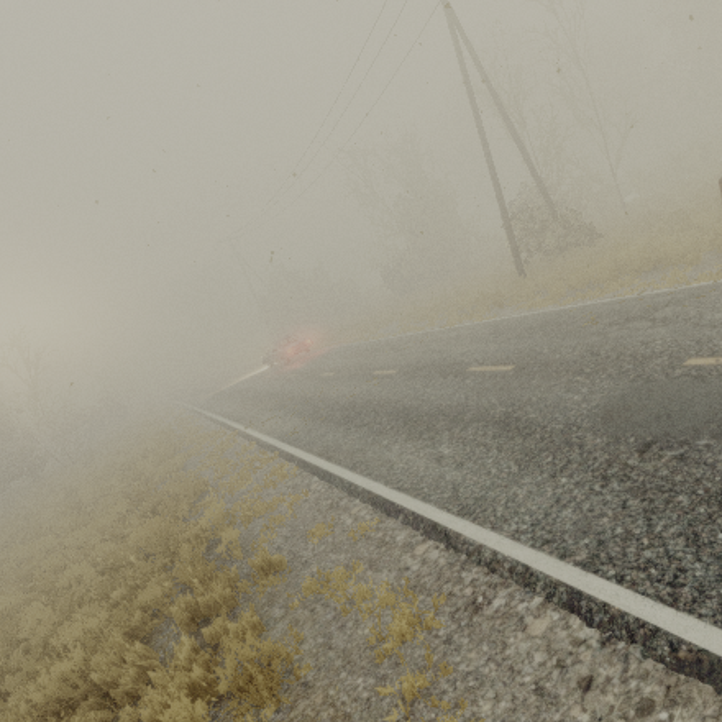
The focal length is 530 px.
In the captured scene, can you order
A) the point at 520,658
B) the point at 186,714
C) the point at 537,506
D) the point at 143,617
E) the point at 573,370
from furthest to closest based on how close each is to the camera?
the point at 573,370 → the point at 143,617 → the point at 537,506 → the point at 186,714 → the point at 520,658

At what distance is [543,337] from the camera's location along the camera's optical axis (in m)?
10.8

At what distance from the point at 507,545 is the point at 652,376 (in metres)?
3.28

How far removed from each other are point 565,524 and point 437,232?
103 ft

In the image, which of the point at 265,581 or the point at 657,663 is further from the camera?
the point at 265,581

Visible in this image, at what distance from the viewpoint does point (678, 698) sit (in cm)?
297

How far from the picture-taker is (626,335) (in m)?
8.50

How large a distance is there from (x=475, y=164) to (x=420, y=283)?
24155mm

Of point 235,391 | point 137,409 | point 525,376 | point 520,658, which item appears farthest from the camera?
point 137,409

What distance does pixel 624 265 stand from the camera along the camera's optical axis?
45.7 feet

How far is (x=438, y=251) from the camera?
1354 inches

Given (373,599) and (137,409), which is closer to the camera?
(373,599)

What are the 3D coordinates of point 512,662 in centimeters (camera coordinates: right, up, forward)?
(115, -227, 385)

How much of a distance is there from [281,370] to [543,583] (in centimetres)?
2509

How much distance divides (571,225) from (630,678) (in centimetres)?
1901

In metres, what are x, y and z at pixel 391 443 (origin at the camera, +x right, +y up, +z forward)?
(0.55, -1.45, 9.14)

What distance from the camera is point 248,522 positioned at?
936cm

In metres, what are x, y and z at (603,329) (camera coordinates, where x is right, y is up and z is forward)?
(4.50, 0.59, 9.44)

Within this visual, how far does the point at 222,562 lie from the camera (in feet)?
27.4

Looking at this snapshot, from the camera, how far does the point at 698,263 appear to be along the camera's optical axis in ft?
37.8

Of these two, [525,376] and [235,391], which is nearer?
[525,376]

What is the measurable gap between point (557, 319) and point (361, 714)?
975 cm
